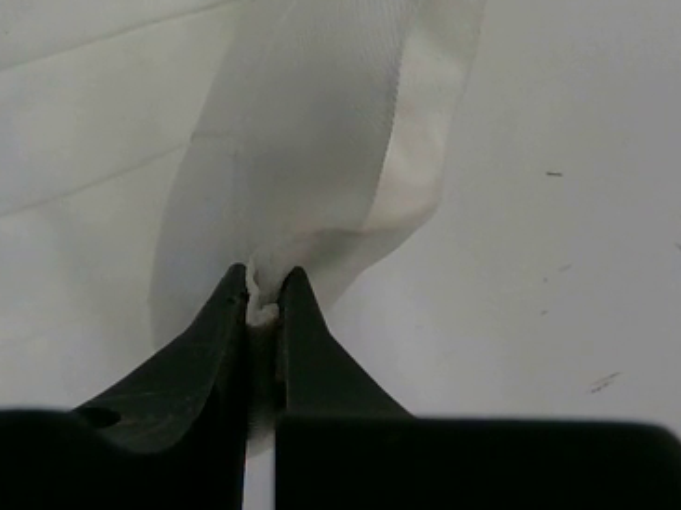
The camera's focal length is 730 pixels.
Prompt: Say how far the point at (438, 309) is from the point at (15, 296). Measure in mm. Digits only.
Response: 176

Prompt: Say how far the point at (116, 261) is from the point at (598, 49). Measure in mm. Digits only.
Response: 210

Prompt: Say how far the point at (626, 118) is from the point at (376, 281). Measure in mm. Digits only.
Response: 126

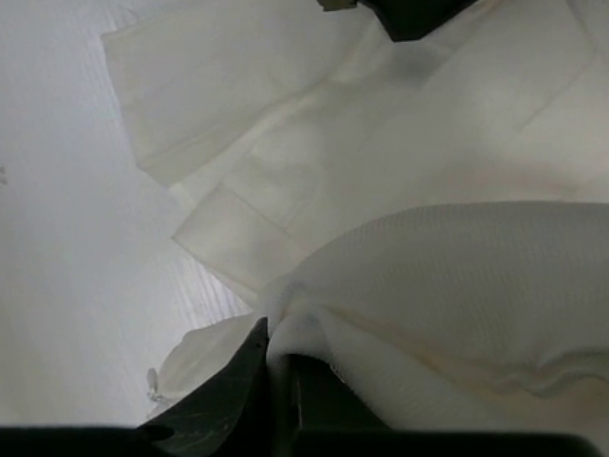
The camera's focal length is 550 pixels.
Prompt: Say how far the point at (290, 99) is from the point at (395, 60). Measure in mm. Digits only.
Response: 47

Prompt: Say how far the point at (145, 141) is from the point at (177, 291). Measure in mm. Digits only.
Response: 78

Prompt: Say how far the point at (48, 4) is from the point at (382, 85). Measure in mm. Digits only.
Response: 150

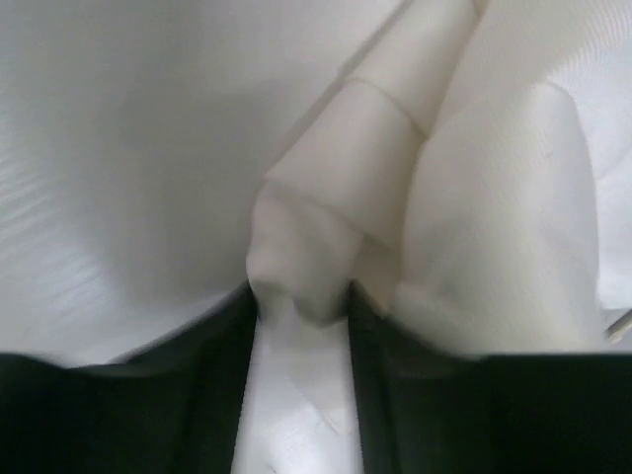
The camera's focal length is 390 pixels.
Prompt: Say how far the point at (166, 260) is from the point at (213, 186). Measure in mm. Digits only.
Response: 30

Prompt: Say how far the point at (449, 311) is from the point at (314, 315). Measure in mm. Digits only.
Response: 51

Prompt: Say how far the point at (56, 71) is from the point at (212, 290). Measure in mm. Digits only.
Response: 83

